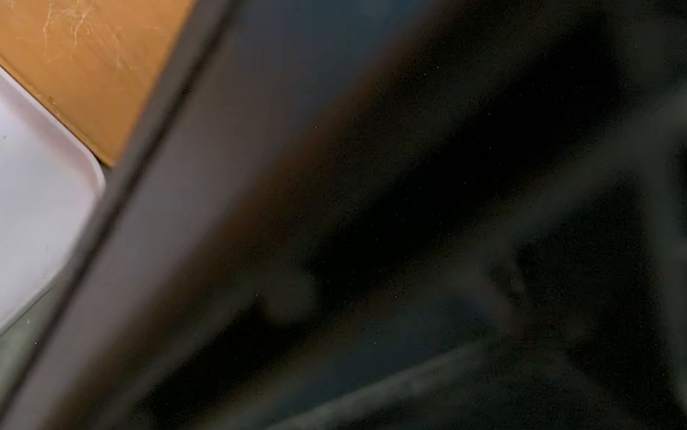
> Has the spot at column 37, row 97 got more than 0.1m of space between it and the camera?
Yep.
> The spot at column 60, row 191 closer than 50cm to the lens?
Yep.
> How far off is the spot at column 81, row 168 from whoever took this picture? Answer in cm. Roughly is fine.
Roughly 21cm.
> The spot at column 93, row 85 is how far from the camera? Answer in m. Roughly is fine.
I'd estimate 0.23m.
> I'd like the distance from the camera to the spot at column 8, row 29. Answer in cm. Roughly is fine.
Somewhere near 23cm.
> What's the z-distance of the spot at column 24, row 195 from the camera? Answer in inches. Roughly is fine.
Approximately 8in.
